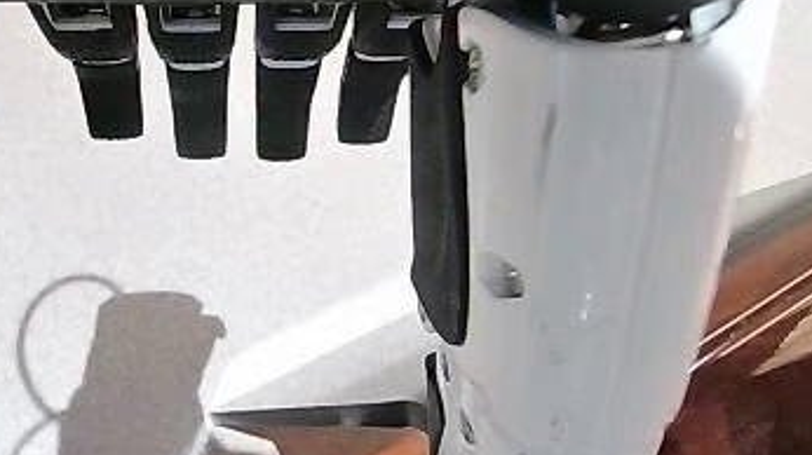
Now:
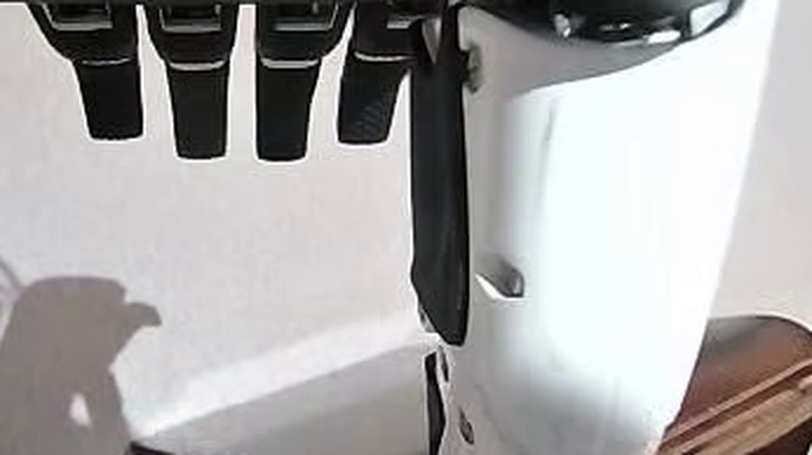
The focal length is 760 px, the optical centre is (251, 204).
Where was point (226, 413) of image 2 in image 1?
[302, 372]
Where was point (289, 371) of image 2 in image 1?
[361, 324]
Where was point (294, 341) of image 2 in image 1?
[361, 293]
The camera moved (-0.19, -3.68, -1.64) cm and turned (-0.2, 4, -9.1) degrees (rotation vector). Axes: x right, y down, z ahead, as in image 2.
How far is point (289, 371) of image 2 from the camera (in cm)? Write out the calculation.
Same point in image 1: (361, 324)
Lens distortion: small
With the camera's turn undone = (361, 324) rotated by (0.2, -4, 9.1) degrees = (288, 332)
Parallax in y = 332 - 371 = -39 px
Pixels from centre = 332 - 204 = 128 px
Depth = (focal length × move down - pixels from centre × move ahead) / parallax = (760 × (-3.68) - 128 × (-1.64)) / (-39) = (-2796.8 - (-209.92)) / (-39) = -2586.88 / (-39) = 66.3 cm
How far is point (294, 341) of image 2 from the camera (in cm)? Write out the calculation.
Same point in image 1: (361, 293)
Lens distortion: small
With the camera's turn undone = (361, 293) rotated by (0.2, -4, 9.1) degrees = (292, 302)
Parallax in y = 302 - 341 = -39 px
Pixels from centre = 302 - 204 = 98 px
Depth = (focal length × move down - pixels from centre × move ahead) / parallax = (760 × (-3.68) - 98 × (-1.64)) / (-39) = (-2796.8 - (-160.72)) / (-39) = -2636.08 / (-39) = 67.6 cm
